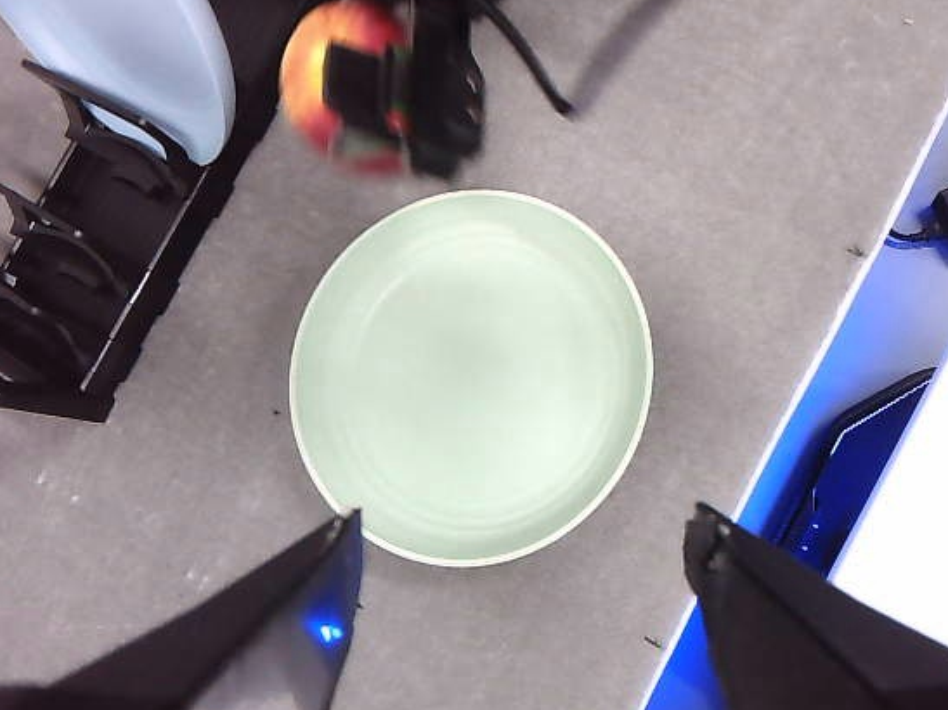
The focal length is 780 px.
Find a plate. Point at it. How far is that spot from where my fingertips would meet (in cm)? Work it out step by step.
Where the fingertips would meet: at (525, 532), depth ≈ 13.3 cm
Plate: at (472, 359), depth ≈ 43.5 cm
Ahead = object depth − fingertip depth = 43.5 − 13.3 = 30.2 cm
Right of the fingertips ≈ -3.0 cm
Down from the fingertips ≈ -3.5 cm
Total distance = √(ahead² + right² + down²) = √(30.2² + (-3.0)² + (-3.5)²) = 30.5 cm
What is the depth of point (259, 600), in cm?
9.7
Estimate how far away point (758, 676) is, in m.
0.103
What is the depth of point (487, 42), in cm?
46.8
